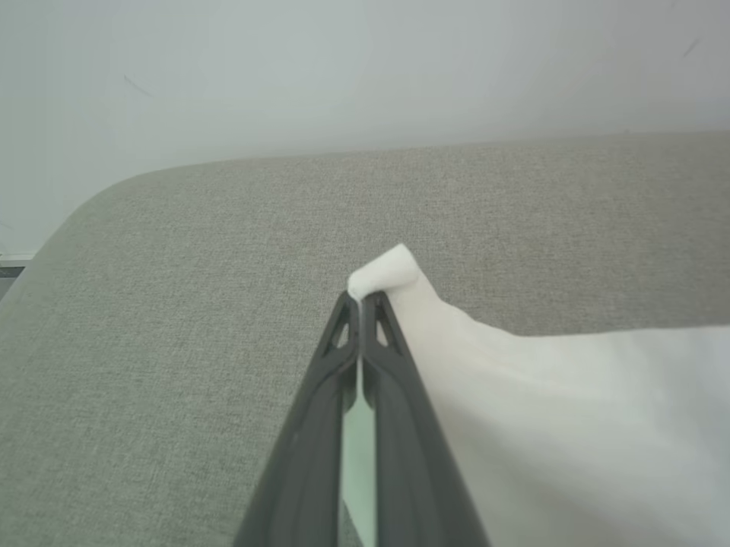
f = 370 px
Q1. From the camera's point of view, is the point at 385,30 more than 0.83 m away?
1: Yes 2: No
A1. 2: No

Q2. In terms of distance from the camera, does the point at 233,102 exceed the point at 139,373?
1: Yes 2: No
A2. 1: Yes

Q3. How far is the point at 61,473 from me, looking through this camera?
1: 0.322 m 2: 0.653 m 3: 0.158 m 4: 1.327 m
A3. 3: 0.158 m

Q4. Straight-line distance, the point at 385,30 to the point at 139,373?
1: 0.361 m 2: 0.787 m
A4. 1: 0.361 m

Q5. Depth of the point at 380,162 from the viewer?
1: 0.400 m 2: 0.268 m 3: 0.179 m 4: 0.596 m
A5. 2: 0.268 m

